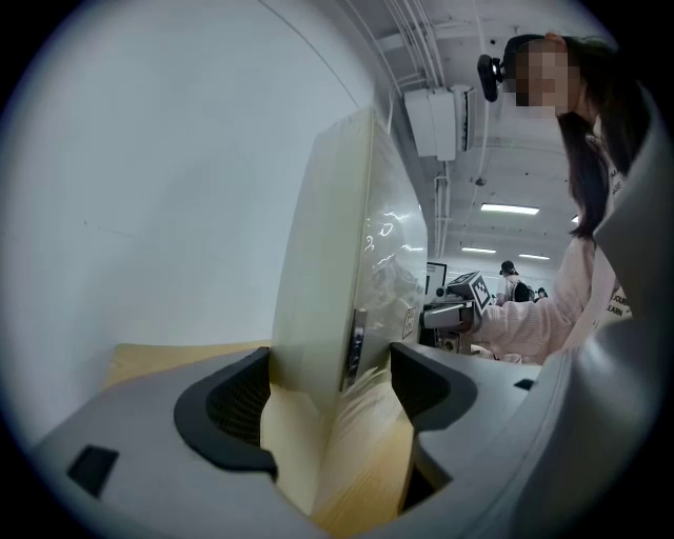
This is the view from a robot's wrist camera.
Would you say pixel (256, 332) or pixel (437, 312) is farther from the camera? Pixel (256, 332)
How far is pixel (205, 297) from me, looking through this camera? 34.2 cm
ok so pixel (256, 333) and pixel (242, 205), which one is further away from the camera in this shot Pixel (256, 333)
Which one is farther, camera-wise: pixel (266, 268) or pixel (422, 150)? Pixel (422, 150)
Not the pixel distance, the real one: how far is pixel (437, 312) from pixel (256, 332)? 52.0 cm
